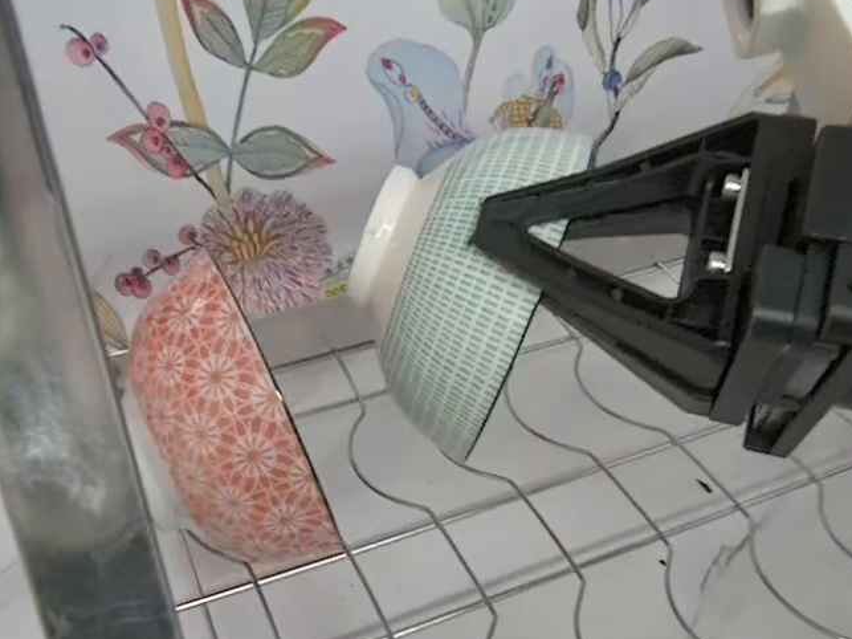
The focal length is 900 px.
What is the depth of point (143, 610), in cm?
14.2
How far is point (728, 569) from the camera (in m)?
0.384
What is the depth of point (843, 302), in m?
0.193
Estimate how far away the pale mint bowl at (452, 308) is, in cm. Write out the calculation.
True size ≈ 8.7 cm
Opposite edges: (399, 408), (500, 130)
Size in pixels = √((500 − 399)² + (408 − 130)²) = 296 px
Depth = focal length × true size ÷ size in pixels = 900 × 8.7 ÷ 296 = 26.5 cm
